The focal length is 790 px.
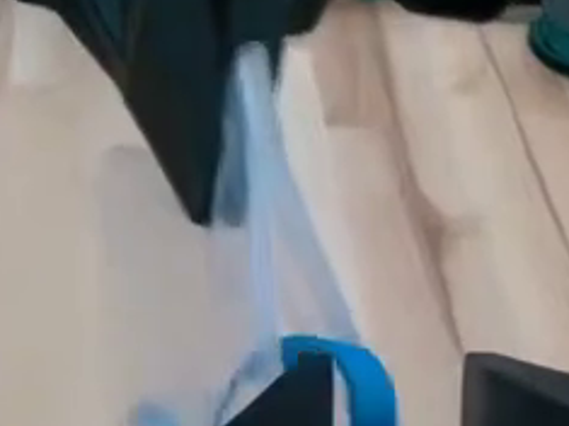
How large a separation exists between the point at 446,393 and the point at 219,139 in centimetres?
28.0

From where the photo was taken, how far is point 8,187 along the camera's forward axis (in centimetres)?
40.4

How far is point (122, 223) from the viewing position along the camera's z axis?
402 mm

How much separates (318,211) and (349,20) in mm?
163

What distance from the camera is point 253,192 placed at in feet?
0.408

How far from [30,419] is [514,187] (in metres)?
0.296

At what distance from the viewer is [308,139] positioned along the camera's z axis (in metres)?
0.458

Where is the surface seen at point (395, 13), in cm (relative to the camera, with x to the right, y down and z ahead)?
(7.7, -13.6, 53.9)

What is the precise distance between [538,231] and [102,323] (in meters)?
0.248

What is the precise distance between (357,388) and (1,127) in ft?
1.179

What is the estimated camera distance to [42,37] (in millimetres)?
470

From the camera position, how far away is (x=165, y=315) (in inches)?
14.77

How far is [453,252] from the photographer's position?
1.400ft

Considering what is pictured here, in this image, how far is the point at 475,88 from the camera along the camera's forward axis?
1.669 ft

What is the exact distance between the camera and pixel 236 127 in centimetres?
12.7

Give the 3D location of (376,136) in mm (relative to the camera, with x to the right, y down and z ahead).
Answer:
(56, -45, 468)

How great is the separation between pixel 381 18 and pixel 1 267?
0.981 ft

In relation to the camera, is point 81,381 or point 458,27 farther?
point 458,27

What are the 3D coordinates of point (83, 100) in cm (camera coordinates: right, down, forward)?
(-11.2, -6.2, 44.6)
